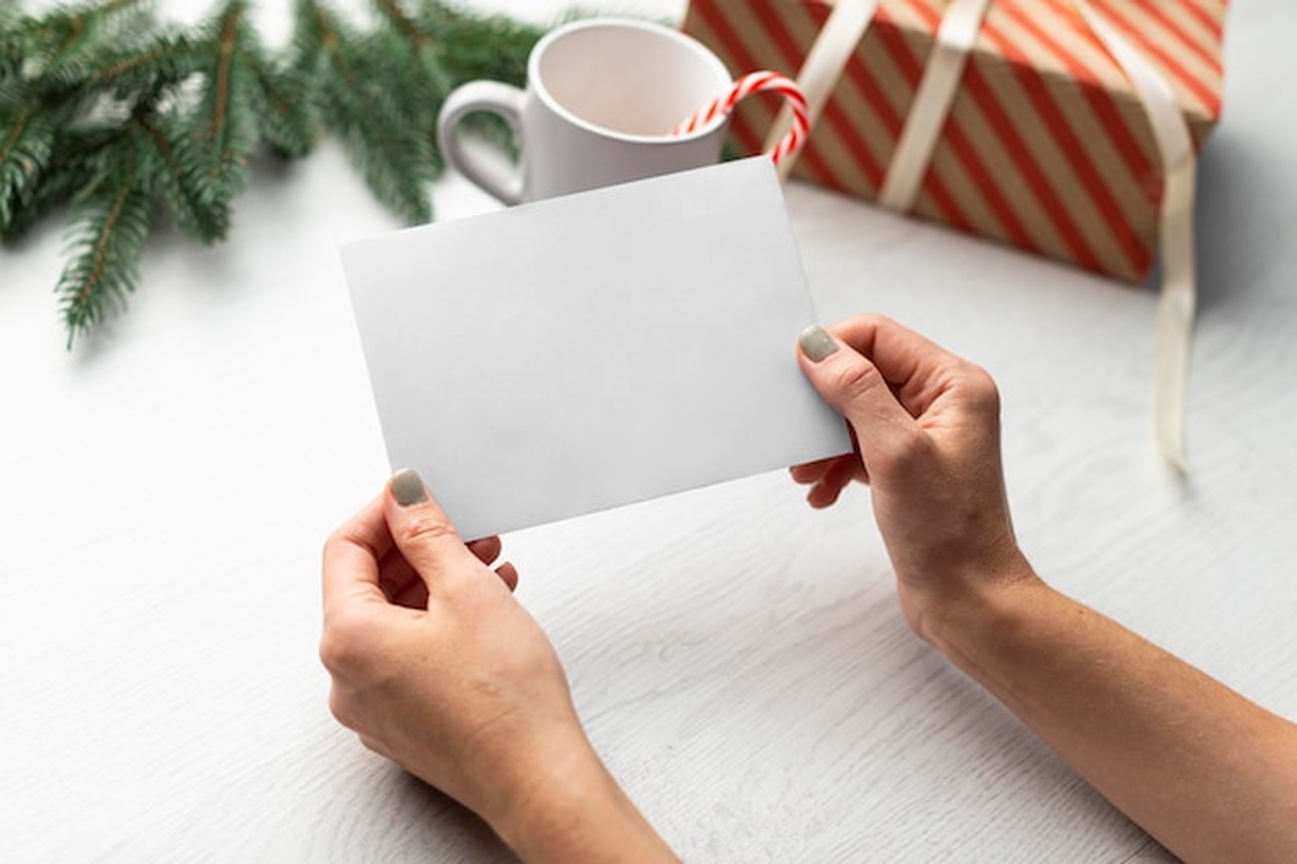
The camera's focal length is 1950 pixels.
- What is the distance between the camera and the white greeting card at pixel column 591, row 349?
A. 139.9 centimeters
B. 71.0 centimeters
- B
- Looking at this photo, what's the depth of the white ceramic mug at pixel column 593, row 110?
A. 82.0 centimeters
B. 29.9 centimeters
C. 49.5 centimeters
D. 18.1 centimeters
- A
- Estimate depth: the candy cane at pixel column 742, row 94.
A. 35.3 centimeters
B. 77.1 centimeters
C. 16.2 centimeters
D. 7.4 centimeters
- B
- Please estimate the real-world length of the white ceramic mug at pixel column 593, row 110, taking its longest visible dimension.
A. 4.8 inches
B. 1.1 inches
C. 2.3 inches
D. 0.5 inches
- A
